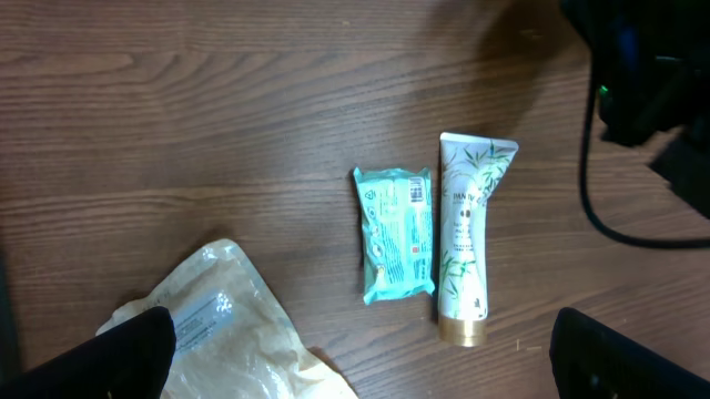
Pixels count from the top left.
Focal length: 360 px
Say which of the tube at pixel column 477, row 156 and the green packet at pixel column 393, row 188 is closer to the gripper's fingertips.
green packet
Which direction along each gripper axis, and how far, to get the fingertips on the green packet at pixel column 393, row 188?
3.5 cm to the right, 7.0 cm down and 24.5 cm forward
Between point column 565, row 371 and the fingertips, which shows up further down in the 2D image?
point column 565, row 371
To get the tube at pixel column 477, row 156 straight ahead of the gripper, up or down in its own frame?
down
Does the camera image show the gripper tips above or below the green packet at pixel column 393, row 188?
below
